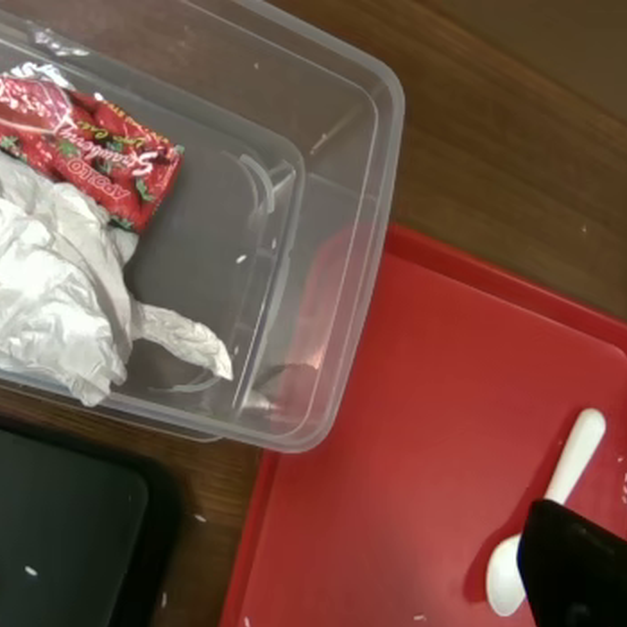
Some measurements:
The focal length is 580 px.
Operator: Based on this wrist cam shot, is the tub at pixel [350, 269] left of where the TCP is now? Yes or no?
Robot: no
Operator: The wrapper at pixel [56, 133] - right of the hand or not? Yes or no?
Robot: no
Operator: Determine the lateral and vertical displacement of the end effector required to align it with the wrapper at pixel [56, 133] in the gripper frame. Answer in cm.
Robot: left 9.8, then up 2.8
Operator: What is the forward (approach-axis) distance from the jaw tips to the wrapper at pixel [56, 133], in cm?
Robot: 24.7
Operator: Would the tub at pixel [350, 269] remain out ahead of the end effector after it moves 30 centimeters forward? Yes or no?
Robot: no
